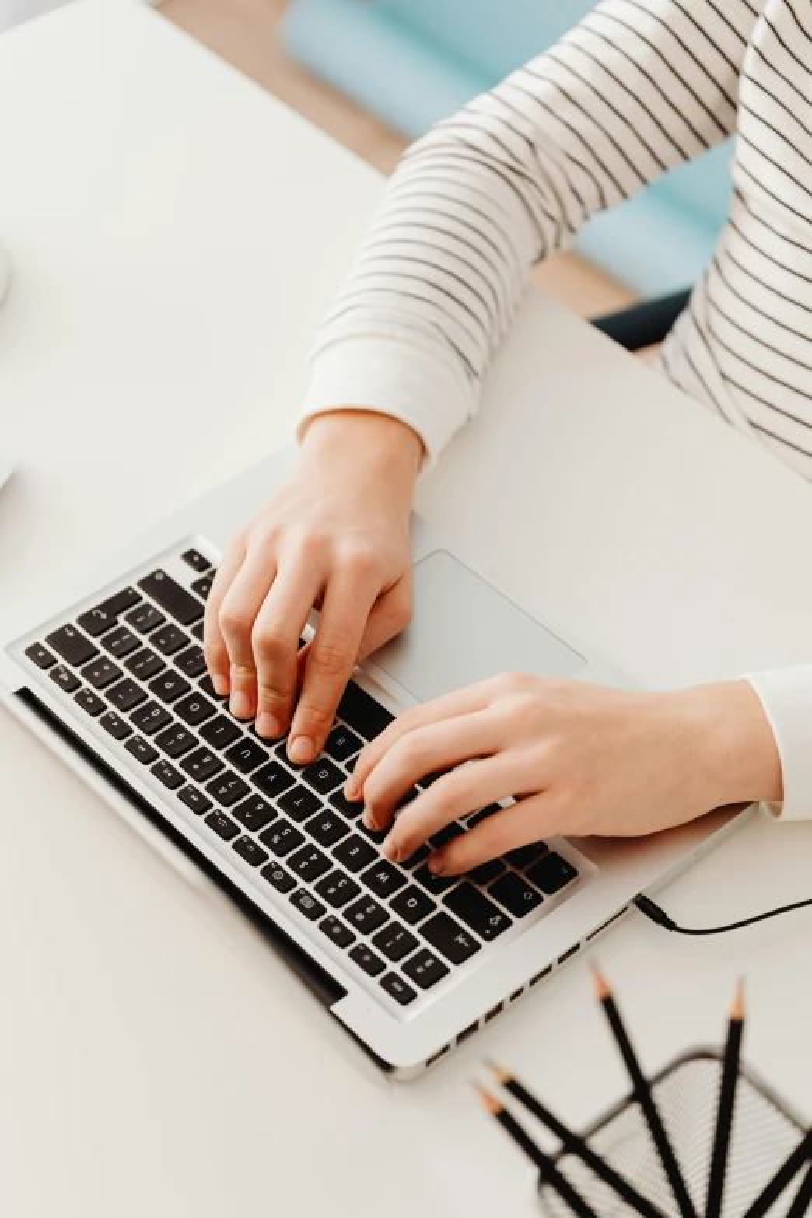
longest extent of the laptop keyboard (cm)	23.6
camera-nearest of the laptop keyboard and the shirt cuff located at x=391, y=388	laptop keyboard
length (the laptop trackpad) (cm)	9.9
